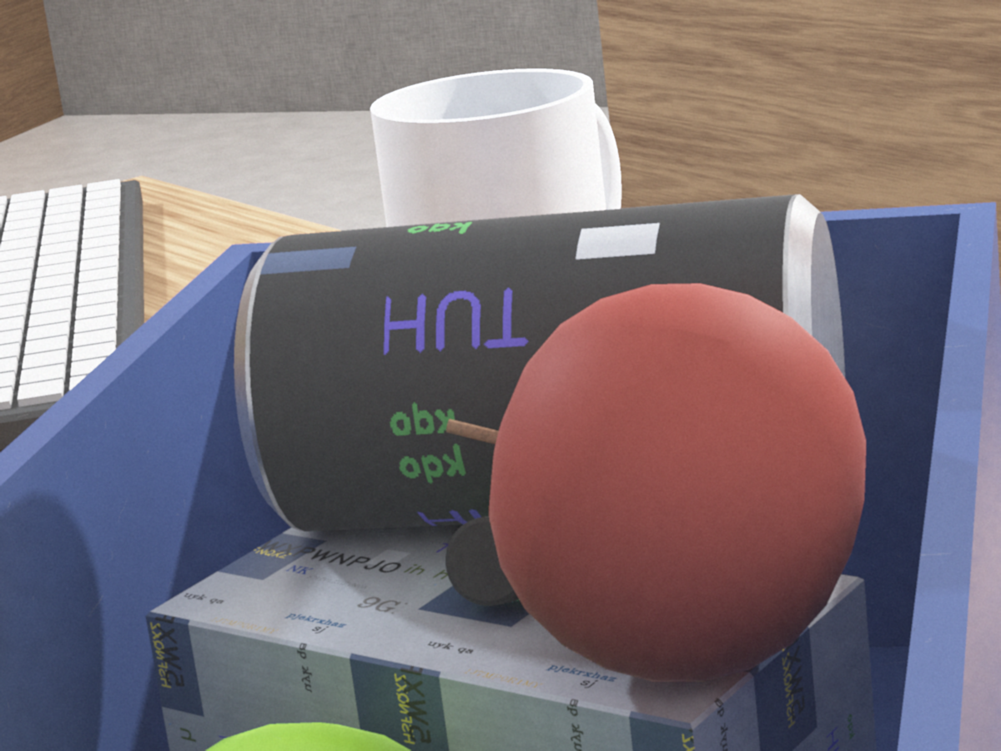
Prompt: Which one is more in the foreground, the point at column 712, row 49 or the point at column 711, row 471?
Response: the point at column 711, row 471

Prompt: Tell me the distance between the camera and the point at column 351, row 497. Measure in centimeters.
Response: 49.5cm

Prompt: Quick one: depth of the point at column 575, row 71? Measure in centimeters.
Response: 456.0cm

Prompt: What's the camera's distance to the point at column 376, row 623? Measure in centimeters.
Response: 47.3cm

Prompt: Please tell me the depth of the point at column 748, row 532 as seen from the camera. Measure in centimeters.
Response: 39.5cm

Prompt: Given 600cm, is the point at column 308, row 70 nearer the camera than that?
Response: yes

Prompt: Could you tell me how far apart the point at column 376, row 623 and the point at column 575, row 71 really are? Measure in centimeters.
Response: 414.1cm

